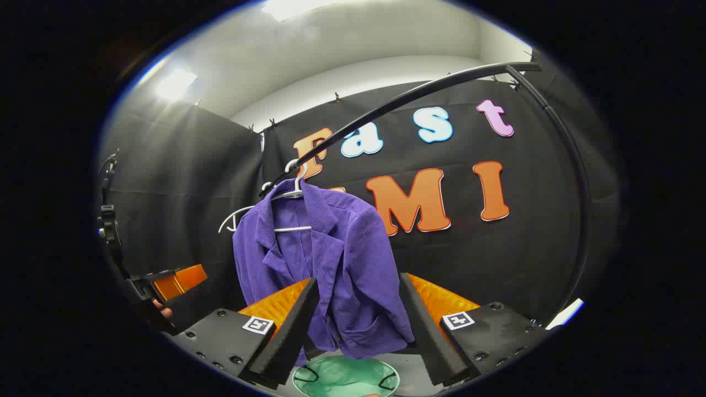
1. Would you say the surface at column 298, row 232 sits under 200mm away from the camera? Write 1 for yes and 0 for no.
0
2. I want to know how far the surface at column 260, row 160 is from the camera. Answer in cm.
116.5cm from the camera.
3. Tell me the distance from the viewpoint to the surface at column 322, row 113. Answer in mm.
The camera is 1062mm from the surface at column 322, row 113.
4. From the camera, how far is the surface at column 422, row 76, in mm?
That's 1197mm.
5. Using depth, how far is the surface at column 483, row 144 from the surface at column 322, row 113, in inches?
Roughly 39.9in.
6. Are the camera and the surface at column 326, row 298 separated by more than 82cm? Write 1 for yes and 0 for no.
0
